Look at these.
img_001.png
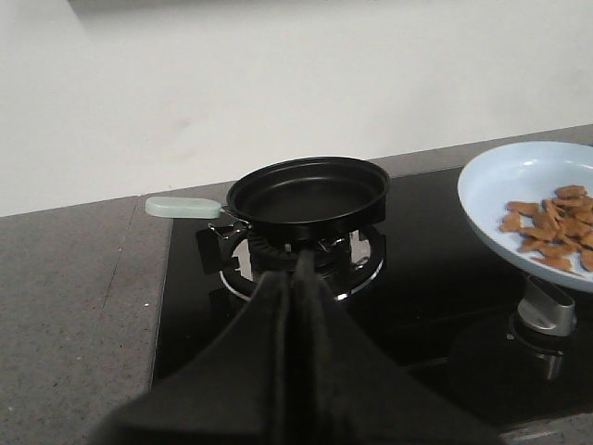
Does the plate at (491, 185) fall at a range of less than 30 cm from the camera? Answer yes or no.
no
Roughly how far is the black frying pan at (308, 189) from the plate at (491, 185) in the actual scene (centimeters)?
19.8 cm
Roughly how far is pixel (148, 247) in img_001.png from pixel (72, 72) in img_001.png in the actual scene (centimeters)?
27.0 cm
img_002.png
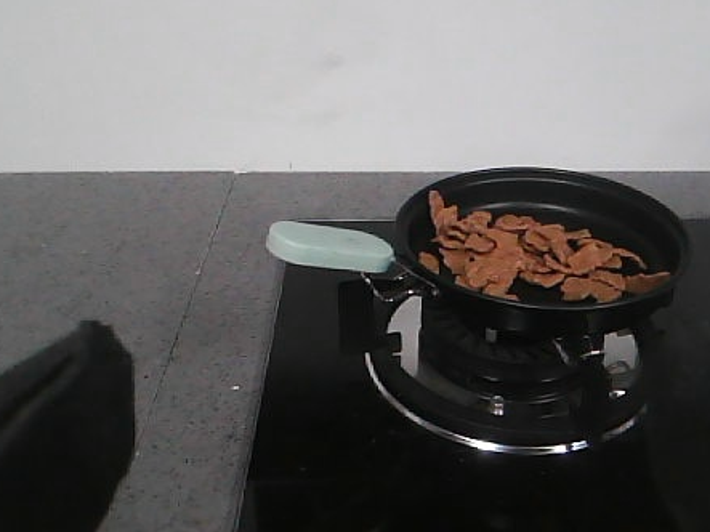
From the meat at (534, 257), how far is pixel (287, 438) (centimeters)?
17.1 cm
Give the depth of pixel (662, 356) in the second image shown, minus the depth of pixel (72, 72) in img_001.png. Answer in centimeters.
-52.6 cm
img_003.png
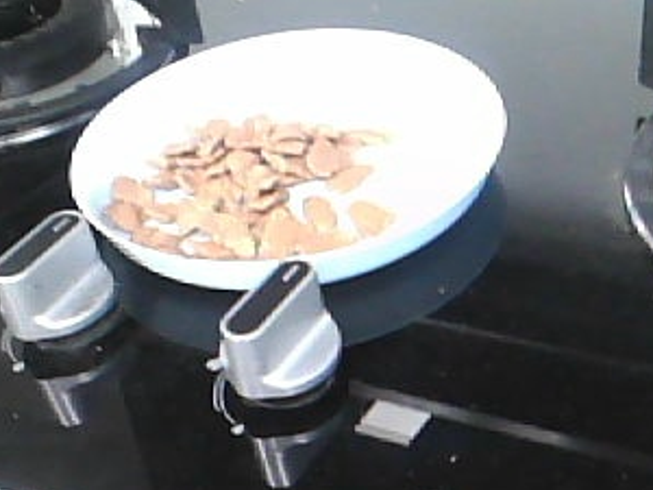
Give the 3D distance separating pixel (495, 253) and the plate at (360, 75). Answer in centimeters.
14.3 cm
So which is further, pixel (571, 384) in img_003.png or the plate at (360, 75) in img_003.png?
the plate at (360, 75) in img_003.png
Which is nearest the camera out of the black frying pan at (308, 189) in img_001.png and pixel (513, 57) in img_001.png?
the black frying pan at (308, 189) in img_001.png
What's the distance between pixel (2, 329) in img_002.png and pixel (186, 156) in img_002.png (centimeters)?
24.6 cm
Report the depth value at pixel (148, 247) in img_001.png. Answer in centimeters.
56.2 cm
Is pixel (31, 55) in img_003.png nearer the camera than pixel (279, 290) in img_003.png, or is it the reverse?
pixel (279, 290) in img_003.png
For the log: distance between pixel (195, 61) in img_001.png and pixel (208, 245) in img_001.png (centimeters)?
31.9 cm
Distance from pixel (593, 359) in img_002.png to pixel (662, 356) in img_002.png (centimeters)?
30.4 cm
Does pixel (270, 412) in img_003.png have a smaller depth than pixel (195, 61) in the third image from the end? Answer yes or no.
yes
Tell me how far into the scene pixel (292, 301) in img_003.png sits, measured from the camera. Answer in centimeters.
35.4 cm
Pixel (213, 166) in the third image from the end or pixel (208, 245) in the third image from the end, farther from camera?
pixel (213, 166) in the third image from the end
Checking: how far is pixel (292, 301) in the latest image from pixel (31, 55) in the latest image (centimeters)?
25.9 cm
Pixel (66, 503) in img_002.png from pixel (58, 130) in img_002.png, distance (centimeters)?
67.4 cm
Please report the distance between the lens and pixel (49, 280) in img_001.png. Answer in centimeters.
51.7 cm
